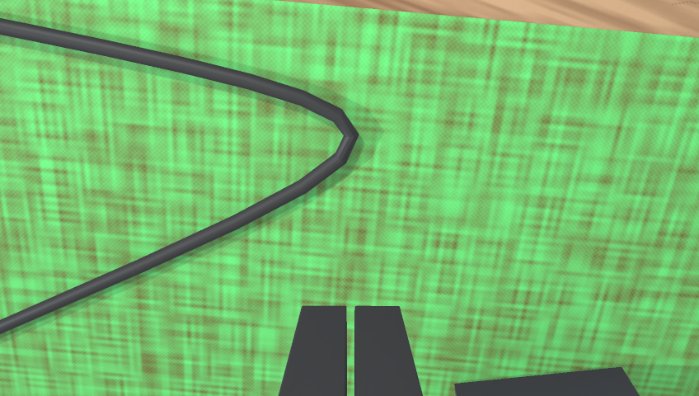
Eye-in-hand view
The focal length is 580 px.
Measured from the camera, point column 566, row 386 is 16.9 centimetres away.
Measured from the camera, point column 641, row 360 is 17.3 centimetres away.
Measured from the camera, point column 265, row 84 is 14.3 centimetres away.
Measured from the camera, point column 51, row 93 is 15.0 centimetres away.
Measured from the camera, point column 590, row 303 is 16.7 centimetres away.
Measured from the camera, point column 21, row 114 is 15.2 centimetres away.
